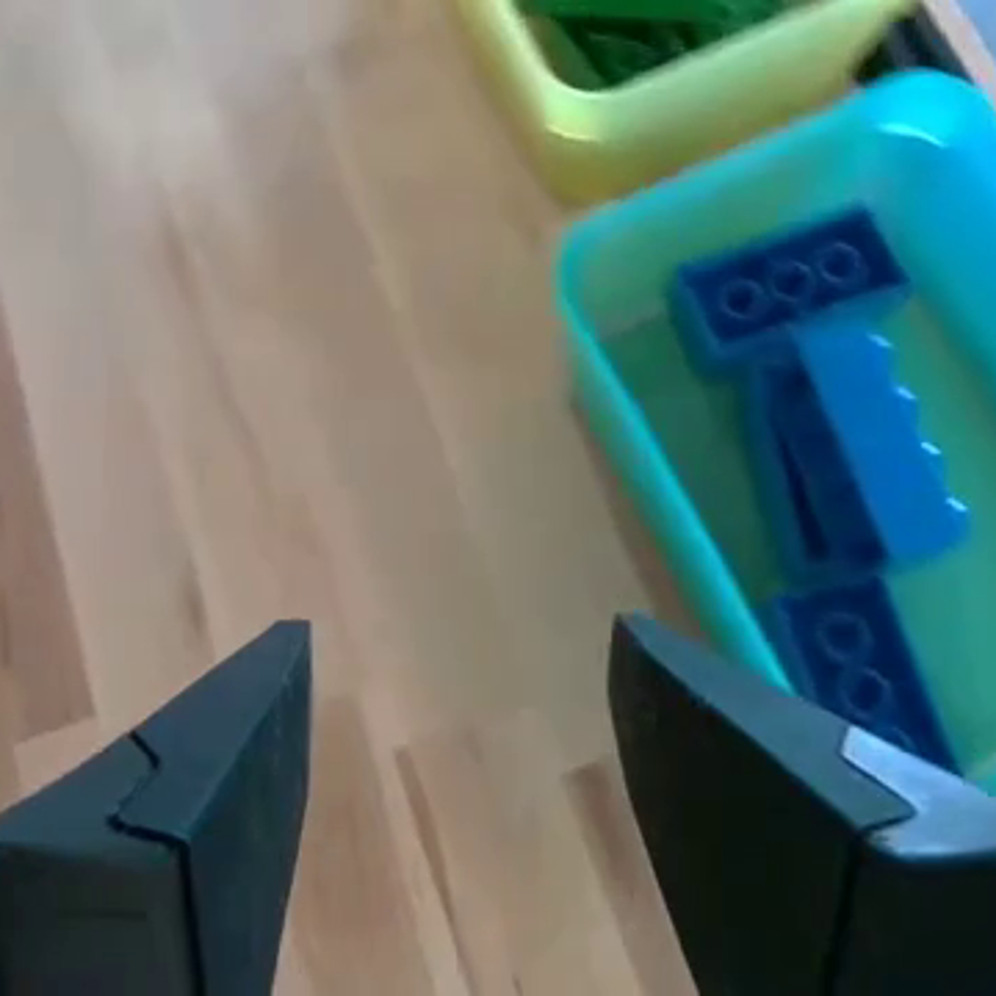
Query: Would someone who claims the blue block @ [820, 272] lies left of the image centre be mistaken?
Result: Yes.
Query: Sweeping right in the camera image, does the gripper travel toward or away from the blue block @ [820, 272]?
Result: Toward.
